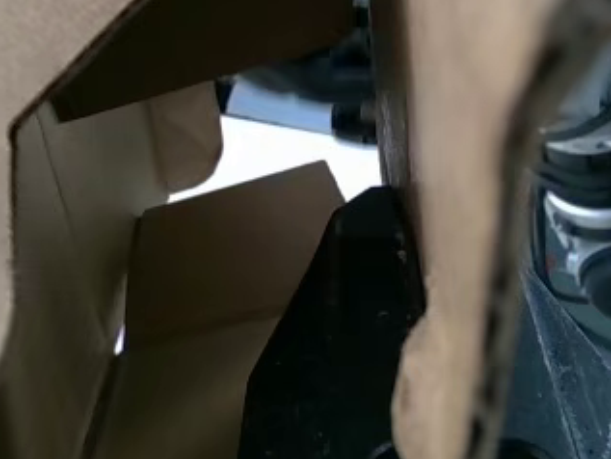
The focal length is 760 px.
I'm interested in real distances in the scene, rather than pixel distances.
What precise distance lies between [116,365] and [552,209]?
0.917 feet

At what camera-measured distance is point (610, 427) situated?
0.214 ft

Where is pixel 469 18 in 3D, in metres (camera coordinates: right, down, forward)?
(0.014, -0.018, 0.062)

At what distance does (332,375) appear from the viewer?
0.220 feet

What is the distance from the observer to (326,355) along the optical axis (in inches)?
2.69

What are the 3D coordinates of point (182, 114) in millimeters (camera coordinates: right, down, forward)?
(-29, -27, 177)

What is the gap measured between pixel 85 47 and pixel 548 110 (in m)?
0.033

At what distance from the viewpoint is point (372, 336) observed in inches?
2.72

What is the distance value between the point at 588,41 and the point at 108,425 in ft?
0.318

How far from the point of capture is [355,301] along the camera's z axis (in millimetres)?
72

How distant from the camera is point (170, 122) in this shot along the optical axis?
0.177m

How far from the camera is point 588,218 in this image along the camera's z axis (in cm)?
35.5

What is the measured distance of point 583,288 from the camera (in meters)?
0.387

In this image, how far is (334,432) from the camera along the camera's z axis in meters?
0.064

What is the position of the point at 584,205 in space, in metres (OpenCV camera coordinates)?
(0.130, -0.011, 0.350)
